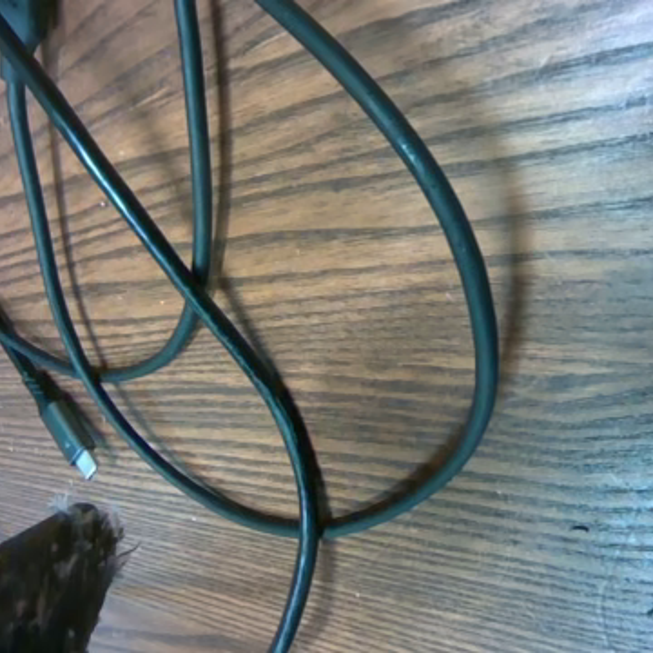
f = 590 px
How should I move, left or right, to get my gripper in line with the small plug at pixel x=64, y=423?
left
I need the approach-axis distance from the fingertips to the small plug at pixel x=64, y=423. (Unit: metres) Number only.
0.09
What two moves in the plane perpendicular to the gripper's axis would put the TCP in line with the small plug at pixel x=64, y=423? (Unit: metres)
0.12 left, 0.04 down
